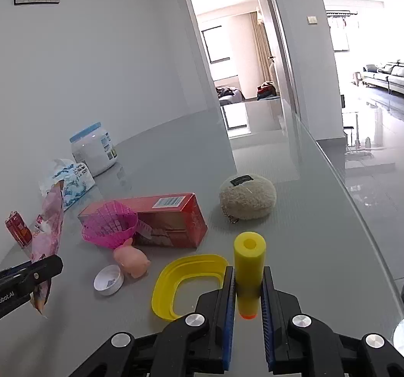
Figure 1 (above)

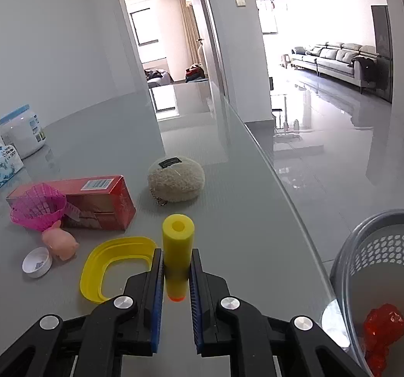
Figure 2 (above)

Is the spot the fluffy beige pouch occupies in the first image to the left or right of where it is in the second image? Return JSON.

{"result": "right"}

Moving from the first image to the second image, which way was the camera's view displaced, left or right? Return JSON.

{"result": "right"}

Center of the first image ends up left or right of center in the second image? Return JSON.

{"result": "left"}

